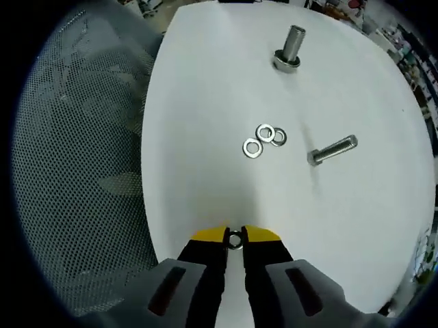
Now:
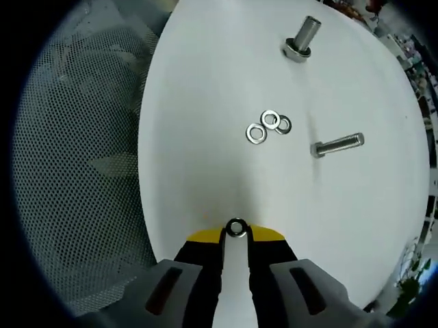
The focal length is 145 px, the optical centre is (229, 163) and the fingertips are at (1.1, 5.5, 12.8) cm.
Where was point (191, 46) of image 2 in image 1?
[186, 65]
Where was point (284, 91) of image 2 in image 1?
[277, 103]
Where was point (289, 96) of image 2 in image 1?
[282, 107]
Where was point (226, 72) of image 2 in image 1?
[220, 90]
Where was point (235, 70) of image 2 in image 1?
[229, 87]
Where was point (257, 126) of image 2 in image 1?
[253, 141]
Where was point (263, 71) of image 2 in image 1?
[255, 85]
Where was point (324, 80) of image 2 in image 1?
[315, 88]
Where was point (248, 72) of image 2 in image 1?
[240, 87]
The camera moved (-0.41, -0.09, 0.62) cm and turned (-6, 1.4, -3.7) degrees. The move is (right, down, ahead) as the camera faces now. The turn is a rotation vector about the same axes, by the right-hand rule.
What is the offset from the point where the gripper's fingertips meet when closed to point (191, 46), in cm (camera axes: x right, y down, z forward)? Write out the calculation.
Same point in image 1: (186, 65)
Lens distortion: too large to triangulate
Estimated depth ≈ 13.6 cm
Right of the camera ≈ -4.9 cm
Down from the camera ≈ -15.3 cm
From the fingertips = (right, down, depth) - fingertips = (-4.9, -15.3, 13.6) - (1.1, 5.5, 12.8) = (-6.0, -20.8, 0.8) cm
Between the fingers? no
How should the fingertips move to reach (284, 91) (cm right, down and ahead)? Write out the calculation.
Same point in image 1: (277, 103)
Lens distortion: too large to triangulate
Estimated depth ≈ 13.4 cm
Right of the camera ≈ 5.9 cm
Down from the camera ≈ -7.8 cm
From the fingertips = (right, down, depth) - fingertips = (5.9, -7.8, 13.4) - (1.1, 5.5, 12.8) = (4.8, -13.3, 0.6) cm
Between the fingers? no
